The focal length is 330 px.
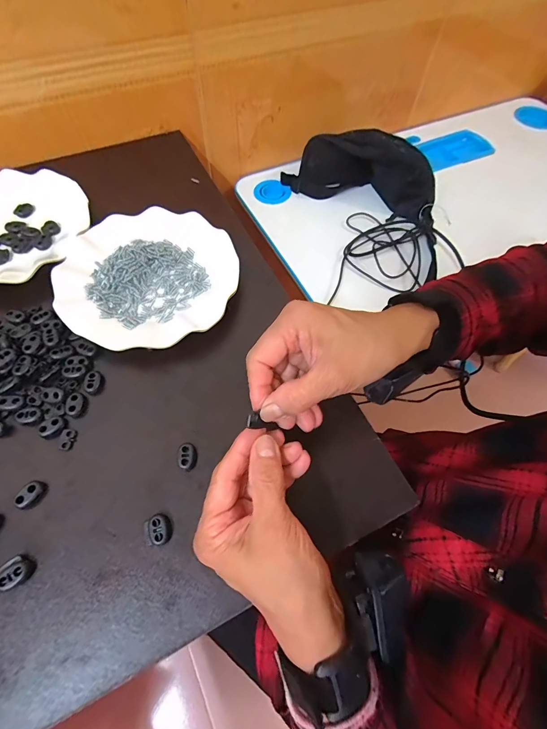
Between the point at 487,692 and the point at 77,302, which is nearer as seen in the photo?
the point at 487,692

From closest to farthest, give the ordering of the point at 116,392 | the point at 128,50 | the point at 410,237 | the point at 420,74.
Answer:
the point at 116,392 < the point at 128,50 < the point at 410,237 < the point at 420,74

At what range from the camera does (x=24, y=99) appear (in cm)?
42.4

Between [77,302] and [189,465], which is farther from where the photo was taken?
[77,302]

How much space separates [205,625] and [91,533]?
0.106 m

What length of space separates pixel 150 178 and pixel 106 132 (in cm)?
8.0

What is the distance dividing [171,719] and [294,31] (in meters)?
2.400

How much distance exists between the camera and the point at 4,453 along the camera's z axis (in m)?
0.276

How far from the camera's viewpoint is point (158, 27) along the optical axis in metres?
0.413

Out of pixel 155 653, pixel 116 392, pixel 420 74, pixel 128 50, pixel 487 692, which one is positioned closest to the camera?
pixel 487 692

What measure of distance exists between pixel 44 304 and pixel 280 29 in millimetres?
614

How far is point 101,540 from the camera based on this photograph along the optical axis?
0.805 feet

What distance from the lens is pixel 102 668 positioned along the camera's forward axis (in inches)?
8.42

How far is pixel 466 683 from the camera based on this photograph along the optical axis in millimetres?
190

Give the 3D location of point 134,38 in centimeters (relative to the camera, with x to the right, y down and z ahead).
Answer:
(-17.6, -41.3, 41.5)

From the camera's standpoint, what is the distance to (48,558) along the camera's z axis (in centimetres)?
24.1

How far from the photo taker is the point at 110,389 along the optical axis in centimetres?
30.7

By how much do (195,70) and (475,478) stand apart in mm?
615

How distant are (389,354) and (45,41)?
0.550m

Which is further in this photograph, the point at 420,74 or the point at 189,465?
the point at 420,74

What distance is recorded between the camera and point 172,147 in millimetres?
503

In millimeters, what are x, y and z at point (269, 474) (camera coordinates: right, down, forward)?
(-2, 68, 201)

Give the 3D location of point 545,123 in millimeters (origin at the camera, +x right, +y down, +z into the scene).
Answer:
(669, -592, 804)
